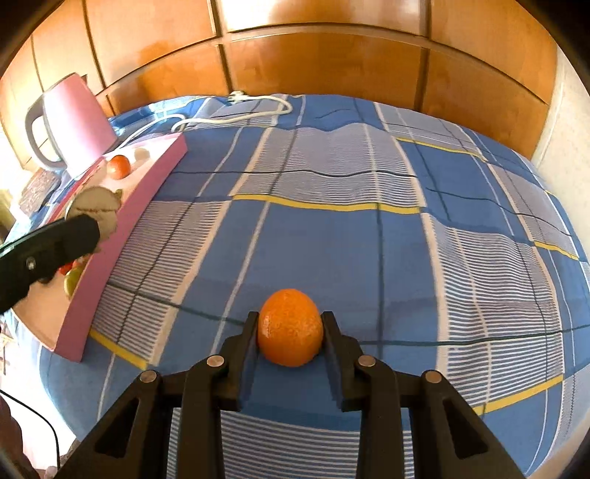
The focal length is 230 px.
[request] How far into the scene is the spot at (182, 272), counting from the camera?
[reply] Approximately 6.1 in.
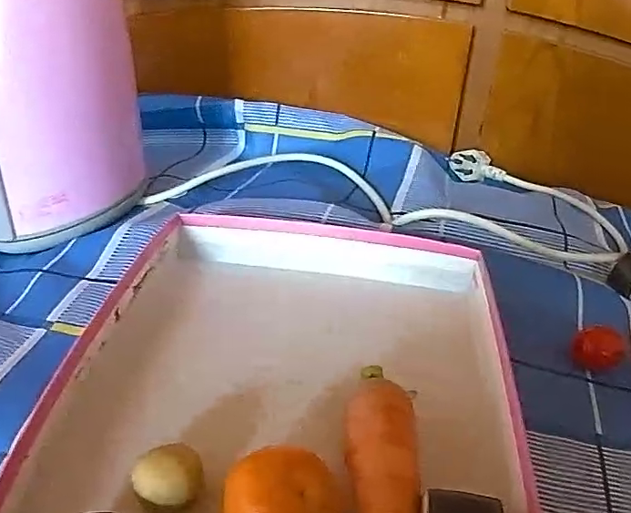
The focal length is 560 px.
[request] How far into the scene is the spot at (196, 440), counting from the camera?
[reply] Approximately 8.7 in.
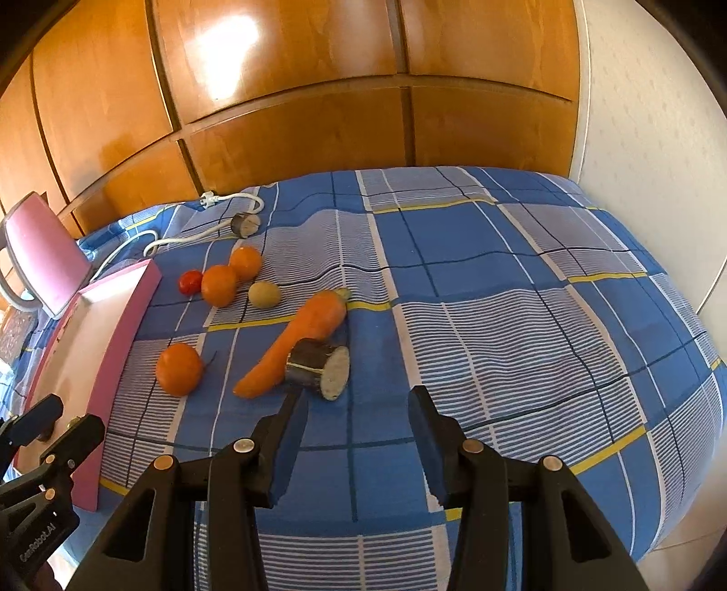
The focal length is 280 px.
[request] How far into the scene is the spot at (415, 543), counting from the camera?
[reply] Approximately 4.1 in.
